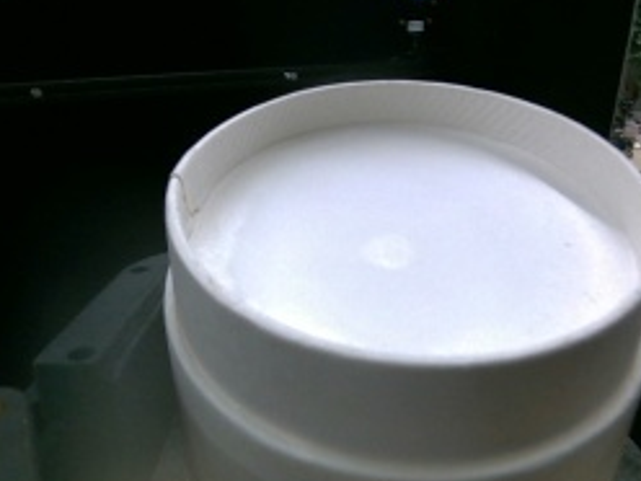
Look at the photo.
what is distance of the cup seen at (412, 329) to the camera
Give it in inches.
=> Looking through the camera, the cup seen at (412, 329) is about 2.6 in away.
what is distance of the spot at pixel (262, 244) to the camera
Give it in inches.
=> Looking through the camera, the spot at pixel (262, 244) is about 3.1 in away.
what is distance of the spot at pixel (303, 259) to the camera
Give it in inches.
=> Looking through the camera, the spot at pixel (303, 259) is about 3.0 in away.
